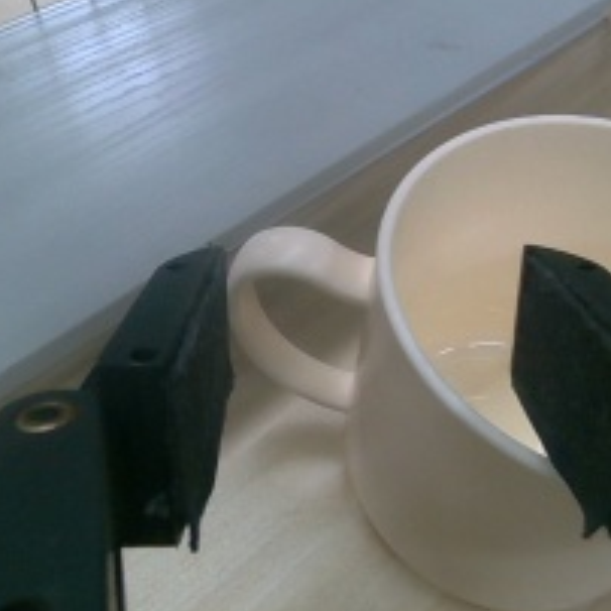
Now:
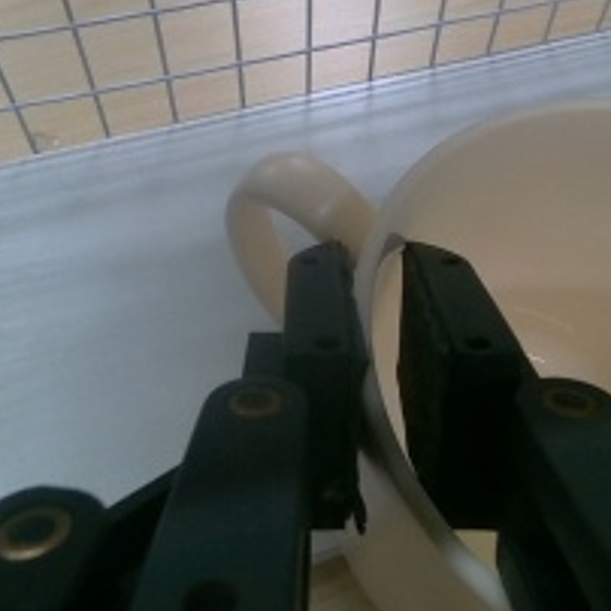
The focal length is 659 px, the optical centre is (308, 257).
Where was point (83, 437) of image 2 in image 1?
out of view
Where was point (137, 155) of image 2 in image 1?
out of view
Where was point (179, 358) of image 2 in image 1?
out of view
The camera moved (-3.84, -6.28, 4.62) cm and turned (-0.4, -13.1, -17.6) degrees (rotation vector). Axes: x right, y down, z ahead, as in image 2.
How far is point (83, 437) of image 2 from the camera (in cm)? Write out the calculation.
In image 1: out of view, so can't triangulate
Estimated depth ≈ 17.2 cm
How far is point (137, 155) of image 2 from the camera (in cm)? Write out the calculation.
In image 1: out of view, so can't triangulate
Estimated depth ≈ 23.1 cm
